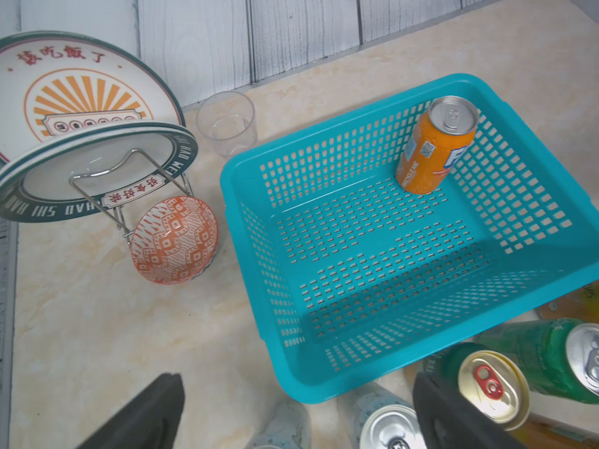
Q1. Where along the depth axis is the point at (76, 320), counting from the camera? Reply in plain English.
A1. It's roughly 0.337 meters from the lens.

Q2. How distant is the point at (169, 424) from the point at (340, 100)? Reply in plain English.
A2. About 0.487 meters.

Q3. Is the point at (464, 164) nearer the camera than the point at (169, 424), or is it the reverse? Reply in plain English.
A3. It looks like the point at (169, 424) is nearer.

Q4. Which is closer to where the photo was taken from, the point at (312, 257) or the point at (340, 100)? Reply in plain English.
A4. The point at (312, 257) is the nearer one.

